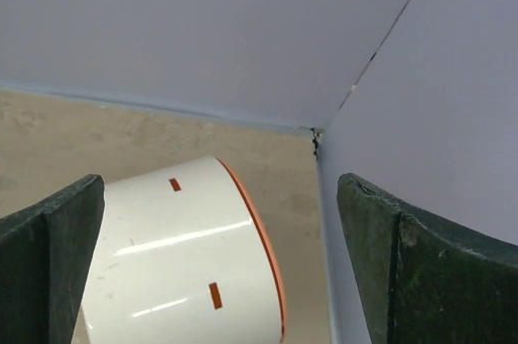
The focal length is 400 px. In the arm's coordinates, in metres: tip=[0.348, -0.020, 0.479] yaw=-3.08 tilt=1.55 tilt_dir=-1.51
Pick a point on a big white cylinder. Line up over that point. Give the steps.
Big white cylinder: at (183, 275)
Where the gripper would land: (173, 323)
Offset right in the image: about 0.005 m
Offset up in the image: about 0.037 m
Image right, in the arm's axes = (cos(yaw), sin(yaw)) = (cos(-3.08), sin(-3.08)) = (-0.998, -0.062)
Image up, in the arm's axes = (-sin(yaw), cos(yaw)) = (0.062, -0.998)
Move = offset right * image right + offset up * image up = 0.005 * (-0.998, -0.062) + 0.037 * (0.062, -0.998) = (-0.003, -0.037) m
Goal = tip + move = (0.348, -0.020) + (-0.003, -0.037) = (0.345, -0.057) m
Distance to move = sqrt((-0.003)^2 + (-0.037)^2) = 0.037 m
Lined up before the move (within 0.02 m)? 0.037 >= 0.02, so no
